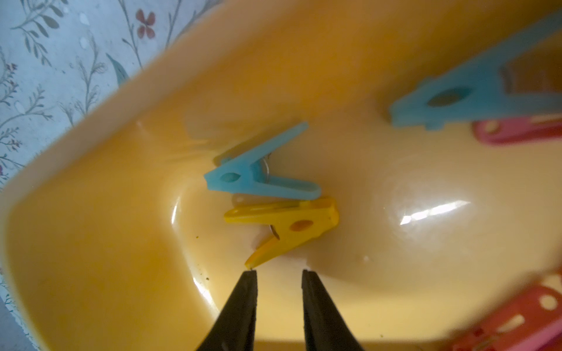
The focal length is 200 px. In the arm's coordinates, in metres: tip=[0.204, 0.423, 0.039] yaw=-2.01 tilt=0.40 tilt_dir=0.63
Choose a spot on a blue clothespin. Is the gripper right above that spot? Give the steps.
Blue clothespin: pixel (258, 179)
Spot straight below the gripper: (289, 262)
Error right in the picture ≈ -0.013 m
Error up in the picture ≈ 0.046 m
Picture right, in the arm's axes = (cos(yaw), sin(yaw)) = (cos(-2.01), sin(-2.01)) = (-0.425, -0.905)
Picture up, in the arm's axes = (-sin(yaw), cos(yaw)) = (0.905, -0.425)
Move = error right × picture right + error up × picture up = -0.013 × (-0.425, -0.905) + 0.046 × (0.905, -0.425) = (0.047, -0.008) m
Goal = tip + move = (0.204, 0.423) + (0.047, -0.008) = (0.251, 0.415) m
Distance to move = √(0.047² + (-0.008)²) = 0.048 m
Lined up (within 0.02 m)? 0.048 ≥ 0.02, so no
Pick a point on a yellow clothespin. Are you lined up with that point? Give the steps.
Yellow clothespin: pixel (286, 227)
Spot straight below the gripper: (289, 262)
Error right in the picture ≈ -0.001 m
Error up in the picture ≈ 0.023 m
Picture right, in the arm's axes = (cos(yaw), sin(yaw)) = (cos(-2.01), sin(-2.01)) = (-0.425, -0.905)
Picture up, in the arm's axes = (-sin(yaw), cos(yaw)) = (0.905, -0.425)
Move = error right × picture right + error up × picture up = -0.001 × (-0.425, -0.905) + 0.023 × (0.905, -0.425) = (0.021, -0.009) m
Goal = tip + move = (0.204, 0.423) + (0.021, -0.009) = (0.225, 0.414) m
Distance to move = √(0.021² + (-0.009)²) = 0.023 m
Lined up (within 0.02 m)? 0.023 ≥ 0.02, so no
